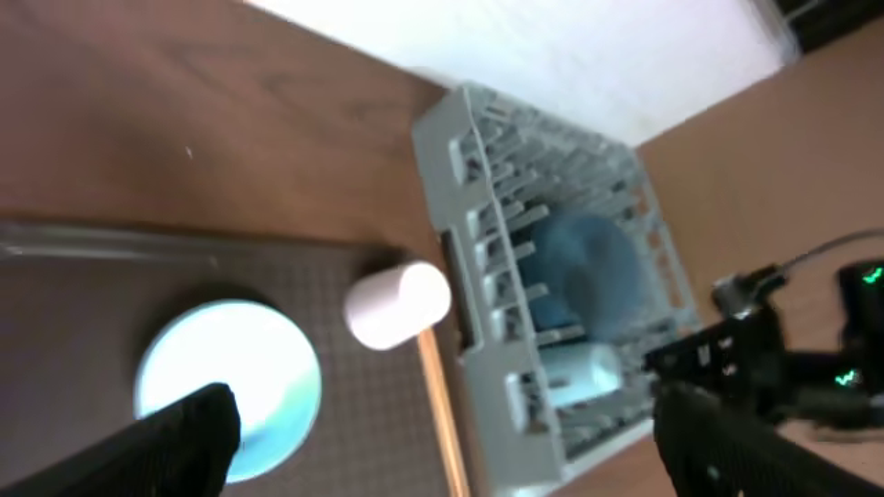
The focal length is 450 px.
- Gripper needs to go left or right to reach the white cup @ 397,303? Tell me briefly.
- Left, I think.
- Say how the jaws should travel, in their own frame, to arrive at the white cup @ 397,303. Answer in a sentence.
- Move 1.7 inches to the left, 5.7 inches down and 10.4 inches forward.
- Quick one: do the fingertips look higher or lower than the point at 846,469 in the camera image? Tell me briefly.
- The fingertips are higher in the camera image.
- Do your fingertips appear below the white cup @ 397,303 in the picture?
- Yes.
